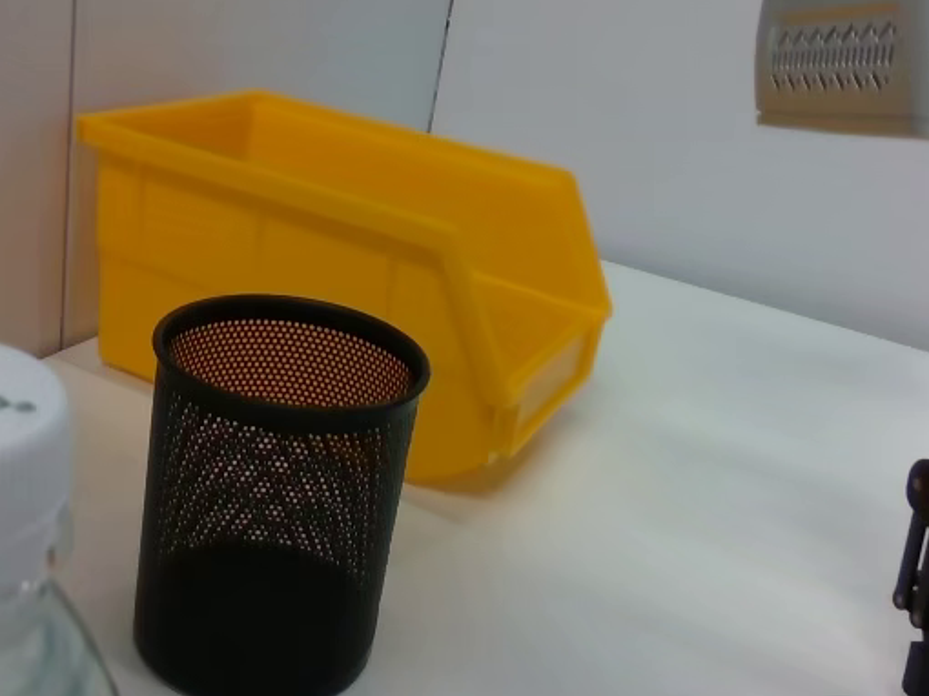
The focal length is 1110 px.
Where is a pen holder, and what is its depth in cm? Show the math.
Position in the image: (290, 520)
Opposite edges: (147, 494), (396, 511)
Apparent span = sqrt((396 - 147)^2 + (511 - 494)^2) = 250 px
Real span ≈ 7.4 cm
Distance = focal length * real span / apparent span = 1110 * 7.4 / 250 = 32.9 cm
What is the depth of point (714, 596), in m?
0.43
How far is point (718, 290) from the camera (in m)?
0.81
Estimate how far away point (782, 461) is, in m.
0.55
